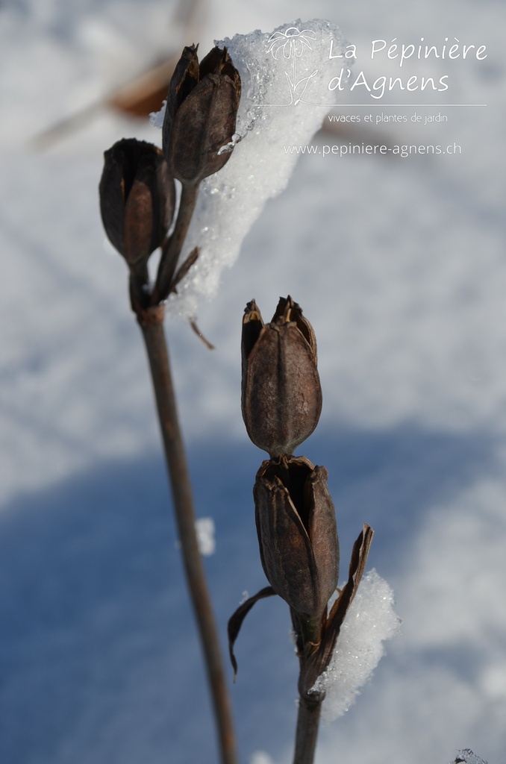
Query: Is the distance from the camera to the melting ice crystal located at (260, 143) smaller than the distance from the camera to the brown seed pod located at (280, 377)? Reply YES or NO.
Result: NO
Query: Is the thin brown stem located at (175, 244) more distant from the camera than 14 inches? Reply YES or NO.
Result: NO
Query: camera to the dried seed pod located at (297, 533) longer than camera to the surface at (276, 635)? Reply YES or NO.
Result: NO
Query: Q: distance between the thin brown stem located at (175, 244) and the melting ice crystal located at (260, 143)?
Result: 1.9 centimeters
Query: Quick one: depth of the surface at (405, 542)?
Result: 18.8 centimeters
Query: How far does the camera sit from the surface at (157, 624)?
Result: 19.1 centimeters
